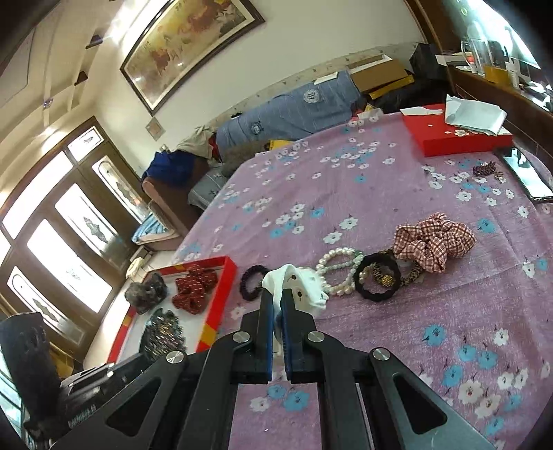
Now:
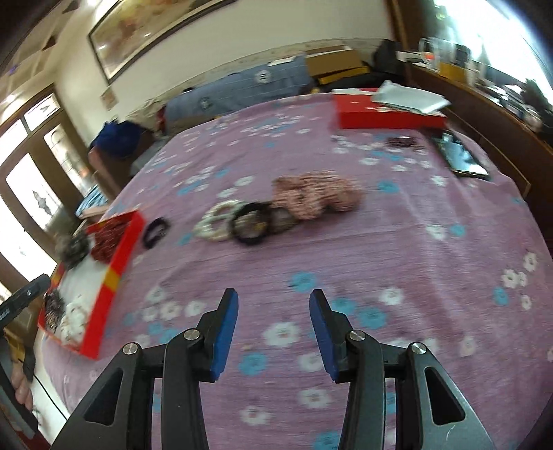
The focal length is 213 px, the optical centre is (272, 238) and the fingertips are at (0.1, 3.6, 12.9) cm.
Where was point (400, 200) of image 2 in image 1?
[500, 240]
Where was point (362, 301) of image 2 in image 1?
[480, 346]
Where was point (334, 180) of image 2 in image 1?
[451, 227]
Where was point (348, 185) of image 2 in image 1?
[467, 233]
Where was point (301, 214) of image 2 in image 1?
[431, 268]
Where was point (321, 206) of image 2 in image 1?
[446, 258]
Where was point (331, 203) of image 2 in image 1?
[453, 253]
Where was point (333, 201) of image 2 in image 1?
[456, 251]
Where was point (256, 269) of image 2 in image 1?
[390, 325]
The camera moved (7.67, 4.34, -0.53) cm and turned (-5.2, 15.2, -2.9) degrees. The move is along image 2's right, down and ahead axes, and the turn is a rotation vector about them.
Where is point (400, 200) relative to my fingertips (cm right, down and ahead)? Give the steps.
Same point in image 1: (500, 240)
Lens distortion: too large to triangulate
Depth: about 21.5 cm
Right of the camera: about 15.1 cm
Down from the camera: about -4.5 cm
From the fingertips = (right, down, depth) - fingertips = (15.1, -4.5, 21.5) - (0.1, 3.6, 12.9) = (15.0, -8.1, 8.6) cm
Between the fingers? no
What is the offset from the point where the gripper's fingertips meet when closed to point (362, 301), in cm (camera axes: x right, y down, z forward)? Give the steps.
Same point in image 1: (480, 346)
Lens distortion: too large to triangulate
Depth: about 16.1 cm
Right of the camera: about 7.4 cm
Down from the camera: about 5.2 cm
From the fingertips = (right, down, depth) - fingertips = (7.4, 5.2, 16.1) - (0.1, 3.6, 12.9) = (7.3, 1.6, 3.2) cm
Between the fingers? no
